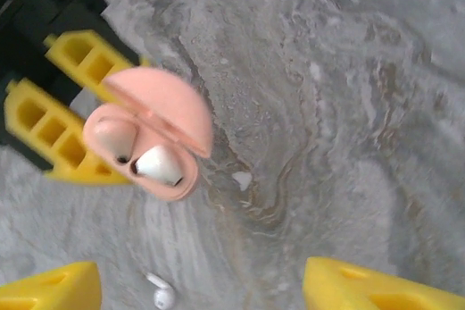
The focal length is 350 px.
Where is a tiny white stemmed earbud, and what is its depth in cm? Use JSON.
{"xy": [163, 294], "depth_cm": 27.6}
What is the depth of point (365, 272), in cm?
7.9
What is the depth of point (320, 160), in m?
0.35
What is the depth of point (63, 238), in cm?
31.9
